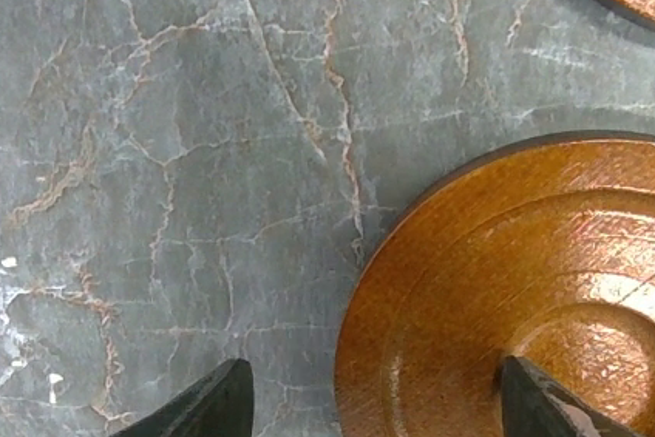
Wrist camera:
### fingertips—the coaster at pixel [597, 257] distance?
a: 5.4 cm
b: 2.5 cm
a

